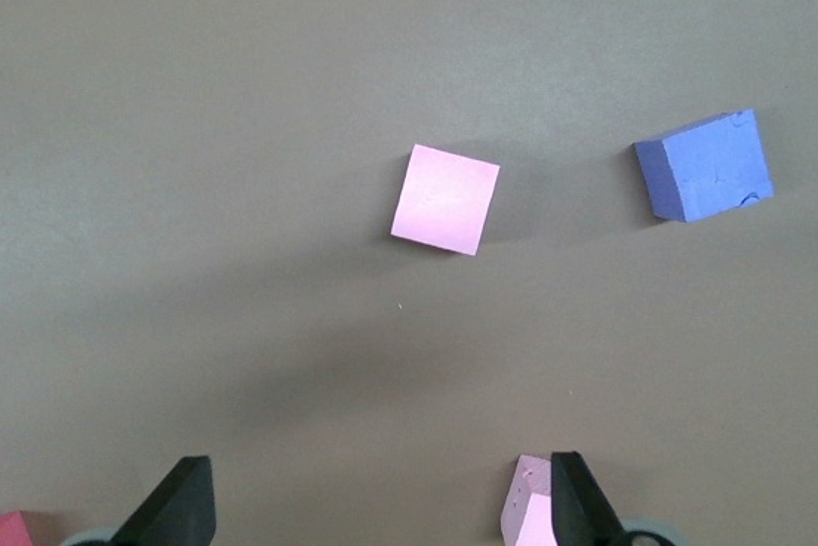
In an image editor, if I drag the purple block near [703, 168] horizontally until it overlaps the gripper, which direction, left or right, do I drag?
[A] right
[B] left
Answer: [B] left
After turning this image a quarter turn clockwise, is the purple block near [703, 168] above or below the pink block near [449, 189]?
[A] below
[B] above
Answer: [A] below
